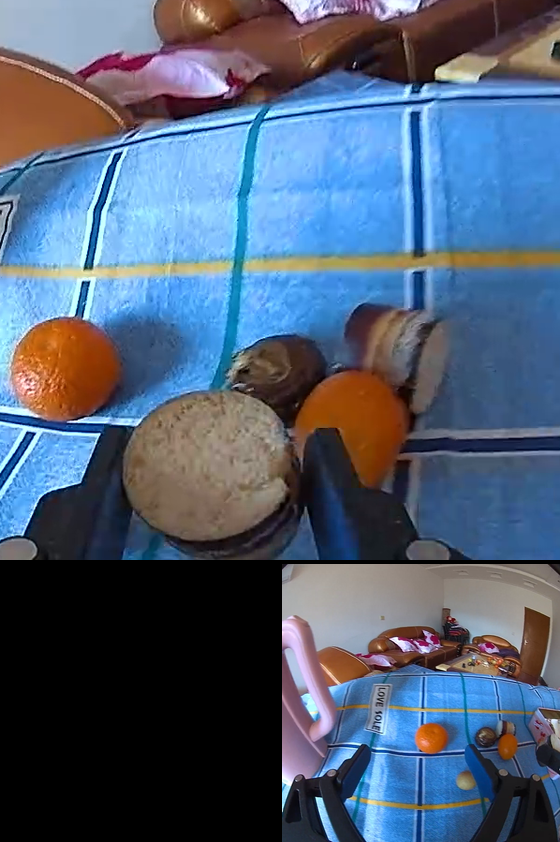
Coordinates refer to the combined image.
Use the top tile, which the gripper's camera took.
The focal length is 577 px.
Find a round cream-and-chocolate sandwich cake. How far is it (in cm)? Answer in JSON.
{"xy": [214, 479], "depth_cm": 10.1}
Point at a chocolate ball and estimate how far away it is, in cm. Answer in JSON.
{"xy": [275, 366], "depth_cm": 20.1}
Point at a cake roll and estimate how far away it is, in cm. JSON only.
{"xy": [397, 343], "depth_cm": 18.0}
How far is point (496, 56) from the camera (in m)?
1.282
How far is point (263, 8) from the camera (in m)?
2.052
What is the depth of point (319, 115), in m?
0.260
